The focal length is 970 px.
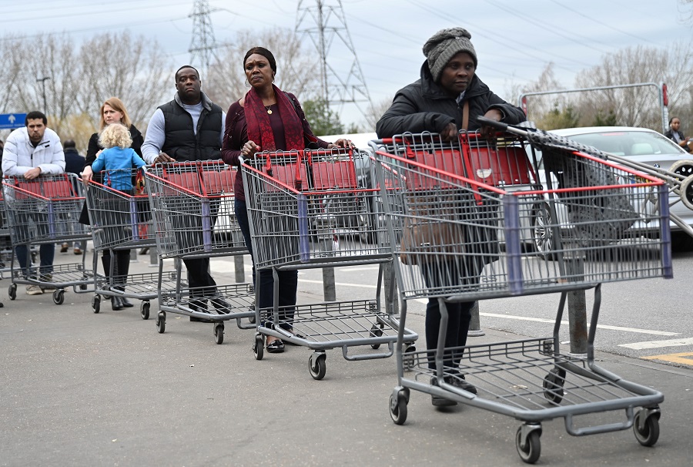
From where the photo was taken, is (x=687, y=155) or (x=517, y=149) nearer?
(x=517, y=149)

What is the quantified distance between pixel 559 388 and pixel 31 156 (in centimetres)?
892

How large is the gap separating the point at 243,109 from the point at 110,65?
2358 inches

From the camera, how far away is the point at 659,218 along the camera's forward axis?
4.15 metres

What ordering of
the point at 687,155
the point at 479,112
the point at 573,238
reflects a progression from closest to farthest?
the point at 573,238
the point at 479,112
the point at 687,155

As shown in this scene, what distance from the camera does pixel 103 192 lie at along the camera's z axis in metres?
9.83

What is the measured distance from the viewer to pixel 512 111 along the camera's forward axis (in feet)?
16.3

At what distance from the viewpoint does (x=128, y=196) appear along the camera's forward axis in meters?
9.49

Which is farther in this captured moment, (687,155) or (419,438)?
(687,155)

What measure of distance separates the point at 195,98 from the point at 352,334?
10.8 ft

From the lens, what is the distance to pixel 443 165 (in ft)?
15.7

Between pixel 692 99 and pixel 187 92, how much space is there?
208ft

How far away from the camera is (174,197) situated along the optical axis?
812cm

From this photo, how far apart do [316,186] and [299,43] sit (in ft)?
187

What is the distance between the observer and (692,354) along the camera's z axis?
614 cm

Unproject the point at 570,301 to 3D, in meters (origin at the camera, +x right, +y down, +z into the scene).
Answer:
(1.30, 0.40, 5.64)

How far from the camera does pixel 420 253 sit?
4.51 metres

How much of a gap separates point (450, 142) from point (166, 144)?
4.88 m

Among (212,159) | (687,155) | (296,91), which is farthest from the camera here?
(296,91)

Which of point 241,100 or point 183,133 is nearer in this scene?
point 241,100

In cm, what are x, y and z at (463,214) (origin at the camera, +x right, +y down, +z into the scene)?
(53, -9, 441)

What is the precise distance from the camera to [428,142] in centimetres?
479

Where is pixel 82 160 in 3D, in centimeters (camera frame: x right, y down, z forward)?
(-512, -141, 1881)
